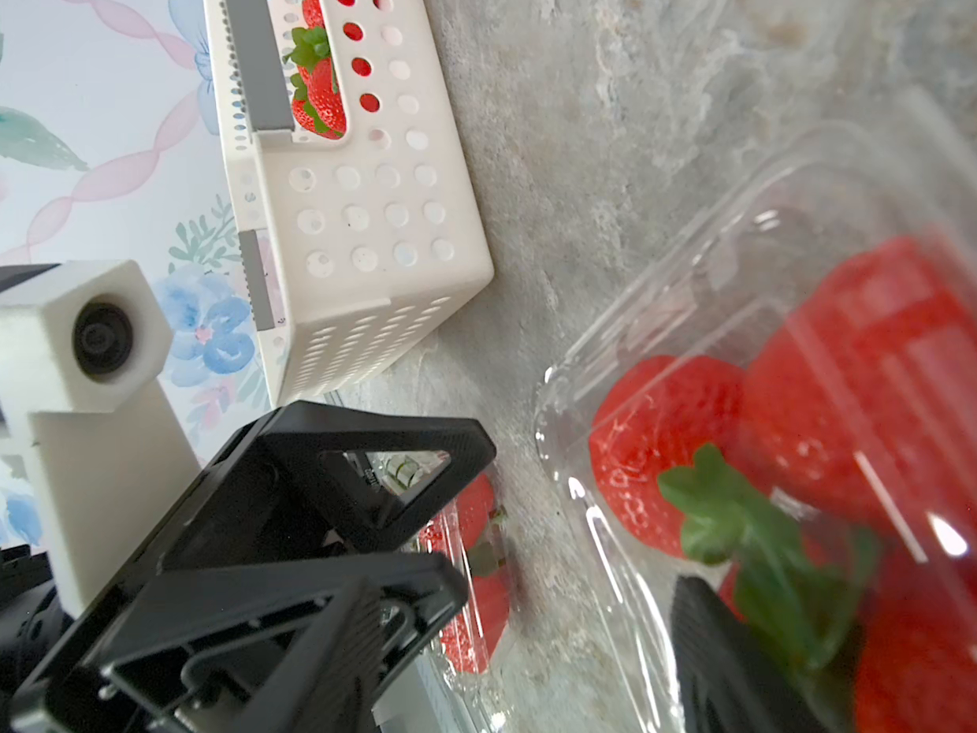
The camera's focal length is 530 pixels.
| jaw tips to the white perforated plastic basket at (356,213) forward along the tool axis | 12.4 centimeters |
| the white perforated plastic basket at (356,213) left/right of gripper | Left |
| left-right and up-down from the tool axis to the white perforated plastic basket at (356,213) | Left 6.7 centimeters, up 2.9 centimeters |
